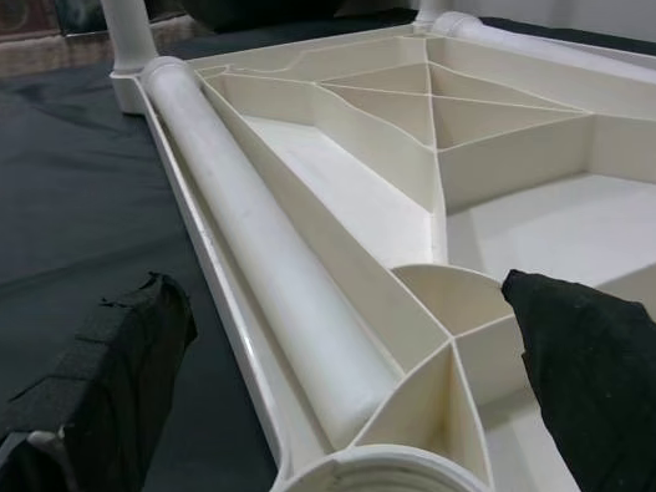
The spot at pixel 237,189 nearer to the lens than the spot at pixel 31,112? (Y/N)
Y
Quick one: depth of the spot at pixel 580,439? Tell me briefly.
Estimated at 3.1 inches.
Estimate the distance between the camera and the spot at pixel 447,197. Tell me briefly.
It's about 10.4 inches away.
ok so the spot at pixel 262,79 and the spot at pixel 306,167, which one is further away from the camera in this shot
Tell me briefly.
The spot at pixel 262,79.
I'm wondering how far the spot at pixel 580,439 is from the spot at pixel 237,189. Tell me briefly.
About 7.4 inches apart.
Depth to the spot at pixel 392,177, please. Tell me briefly.
Close to 11.7 inches.
Please determine how far apart the spot at pixel 306,167 and the spot at pixel 447,197 are. Tell me briefly.
Somewhere around 4.0 inches.
dist the spot at pixel 392,177 to the spot at pixel 31,112? Tell me briefly.
Looks like 16.5 inches.
